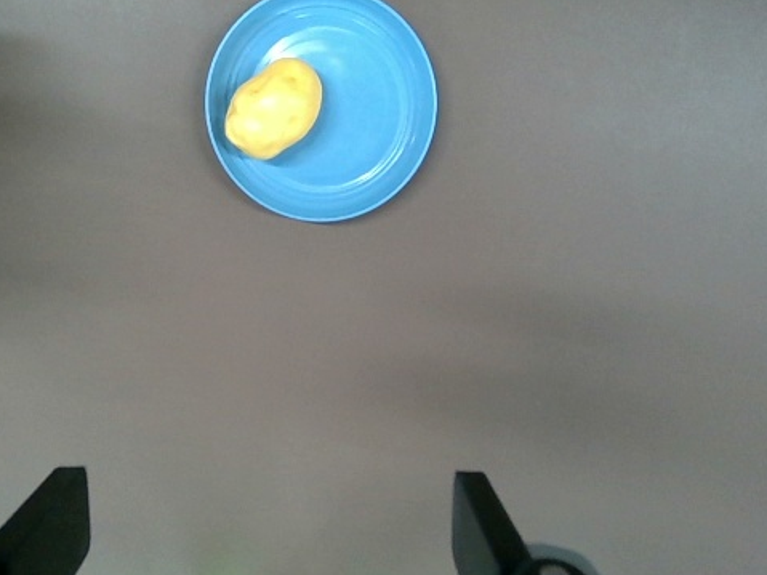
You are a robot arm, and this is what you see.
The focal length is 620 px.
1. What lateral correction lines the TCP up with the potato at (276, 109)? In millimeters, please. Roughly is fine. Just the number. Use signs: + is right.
-20
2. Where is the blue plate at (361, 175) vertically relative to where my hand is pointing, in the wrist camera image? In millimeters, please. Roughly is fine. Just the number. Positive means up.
+88
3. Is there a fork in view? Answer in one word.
No
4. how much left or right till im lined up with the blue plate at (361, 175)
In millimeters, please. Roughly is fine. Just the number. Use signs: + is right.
+53
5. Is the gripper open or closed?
The gripper is open, with its two jaws spread wide apart.
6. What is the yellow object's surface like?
Smooth and shiny with shallow dimples
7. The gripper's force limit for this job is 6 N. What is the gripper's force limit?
The gripper's force limit is 6 N.
